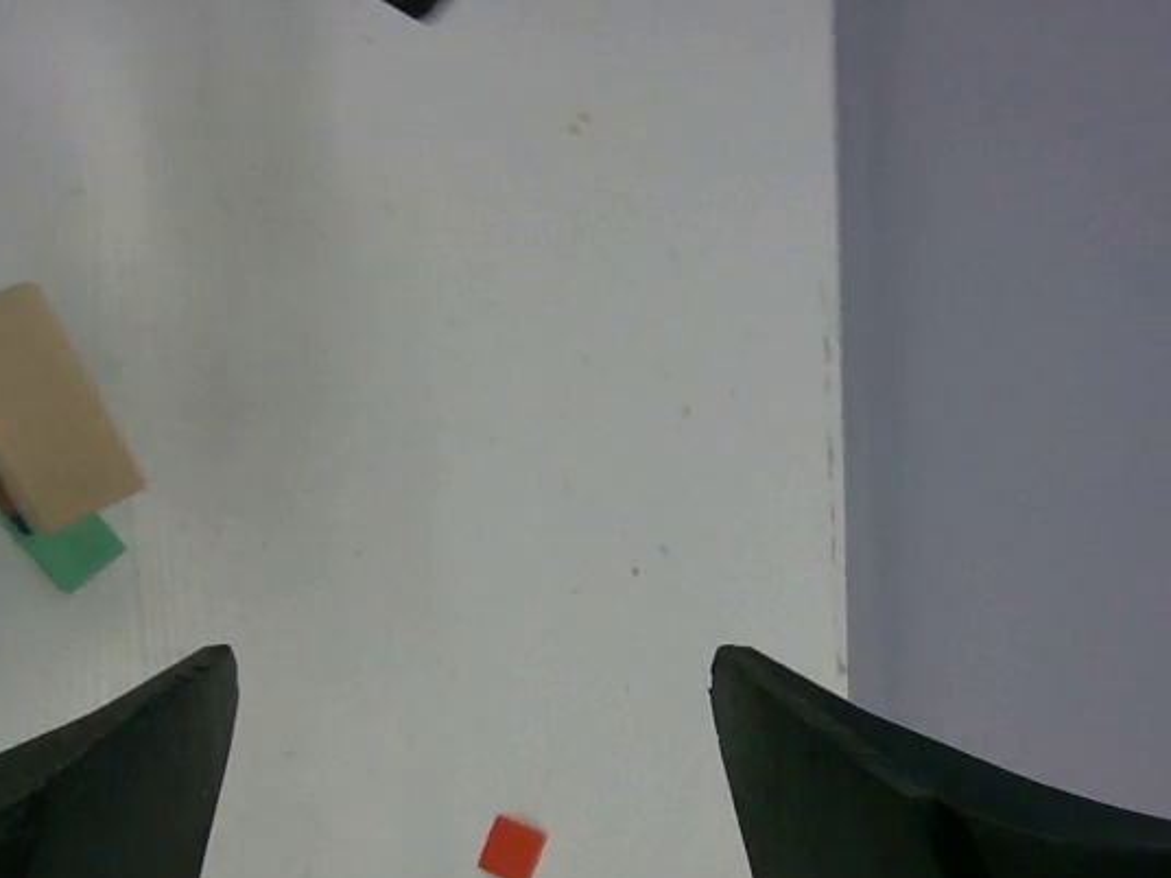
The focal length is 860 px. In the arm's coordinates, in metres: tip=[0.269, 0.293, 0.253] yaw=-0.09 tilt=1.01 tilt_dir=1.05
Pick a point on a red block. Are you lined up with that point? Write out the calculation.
Red block: at (512, 850)
Going straight down, the gripper lands at: (151, 579)
Error right in the image ≈ 0.185 m
Error up in the image ≈ -0.154 m
Image right, in the arm's axes = (cos(yaw), sin(yaw)) = (cos(-0.09), sin(-0.09)) = (0.996, -0.090)
Image up, in the arm's axes = (-sin(yaw), cos(yaw)) = (0.090, 0.996)
Move = error right × image right + error up × image up = 0.185 × (0.996, -0.090) + (-0.154) × (0.090, 0.996) = (0.170, -0.170) m
Target = tip + move = (0.269, 0.293) + (0.170, -0.170) = (0.439, 0.123) m
Length of the move = √(0.170² + (-0.170)²) = 0.240 m
Lined up (within 0.02 m)? 0.240 ≥ 0.02, so no
